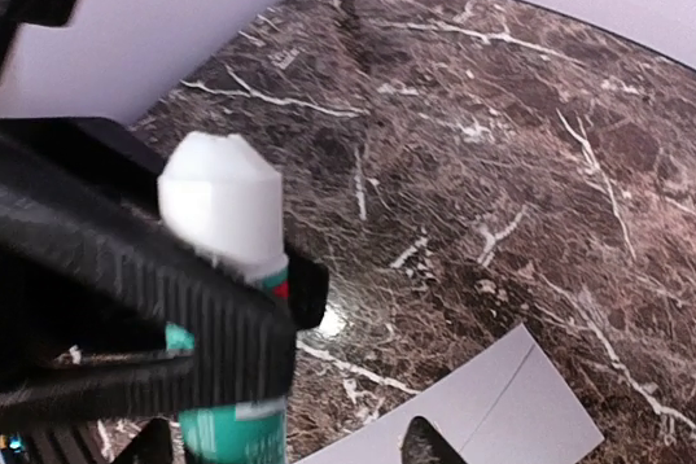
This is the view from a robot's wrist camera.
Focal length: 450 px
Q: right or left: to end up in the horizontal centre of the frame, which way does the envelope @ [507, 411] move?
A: left
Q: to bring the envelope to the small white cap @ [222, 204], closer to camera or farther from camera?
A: closer
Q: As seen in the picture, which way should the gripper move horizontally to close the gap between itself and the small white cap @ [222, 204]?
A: left
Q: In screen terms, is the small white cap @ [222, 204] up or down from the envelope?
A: up
